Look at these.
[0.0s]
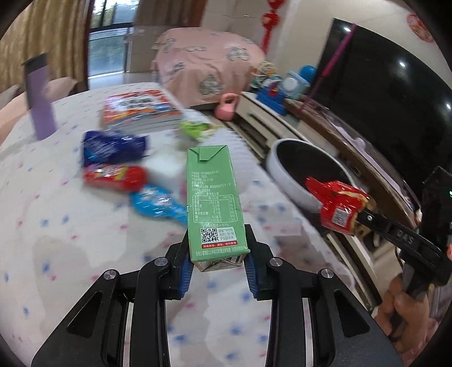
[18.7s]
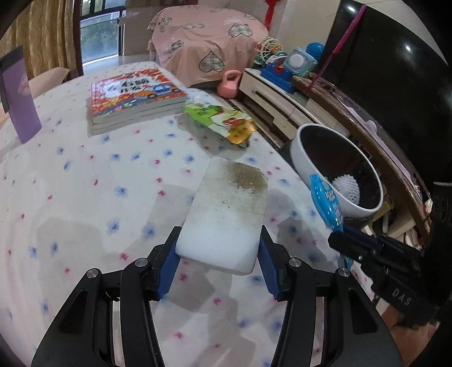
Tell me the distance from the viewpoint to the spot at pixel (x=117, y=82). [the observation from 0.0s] 207 cm
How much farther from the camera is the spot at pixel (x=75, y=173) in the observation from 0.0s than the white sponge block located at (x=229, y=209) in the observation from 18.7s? 9 cm
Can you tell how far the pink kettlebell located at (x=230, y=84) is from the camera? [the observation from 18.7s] 128 cm
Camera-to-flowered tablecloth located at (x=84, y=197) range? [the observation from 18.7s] 15 cm
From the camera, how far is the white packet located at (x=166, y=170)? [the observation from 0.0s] 21 cm
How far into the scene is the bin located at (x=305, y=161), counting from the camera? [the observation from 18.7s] 22 cm
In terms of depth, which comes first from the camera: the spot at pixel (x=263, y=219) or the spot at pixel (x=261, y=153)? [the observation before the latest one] The spot at pixel (x=263, y=219)
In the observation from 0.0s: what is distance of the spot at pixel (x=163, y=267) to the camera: 7 cm
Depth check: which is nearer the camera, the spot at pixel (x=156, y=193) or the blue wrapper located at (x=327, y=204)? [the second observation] The blue wrapper located at (x=327, y=204)
